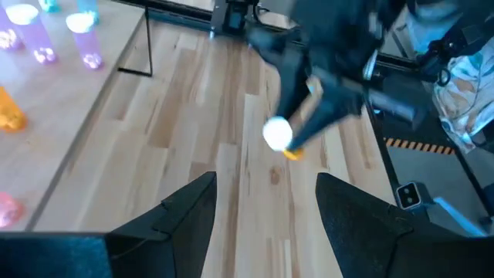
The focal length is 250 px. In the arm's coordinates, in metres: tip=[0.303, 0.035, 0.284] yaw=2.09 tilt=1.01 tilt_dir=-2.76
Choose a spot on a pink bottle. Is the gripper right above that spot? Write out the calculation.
Pink bottle: at (23, 14)
Spot straight below the gripper: below the picture
Offset right in the picture ≈ -0.238 m
Offset up in the picture ≈ 0.217 m
Picture right, in the arm's axes = (cos(yaw), sin(yaw)) = (cos(2.09), sin(2.09)) = (-0.496, 0.868)
Picture up, in the arm's axes = (-sin(yaw), cos(yaw)) = (-0.868, -0.496)
Move = offset right * picture right + offset up * picture up = -0.238 * (-0.496, 0.868) + 0.217 * (-0.868, -0.496) = (-0.070, -0.314) m
Target = tip + move = (0.303, 0.035) + (-0.070, -0.314) = (0.233, -0.279) m
Distance to move = sqrt((-0.070)^2 + (-0.314)^2) = 0.322 m
Lined up (within 0.02 m)? 0.322 >= 0.02, so no
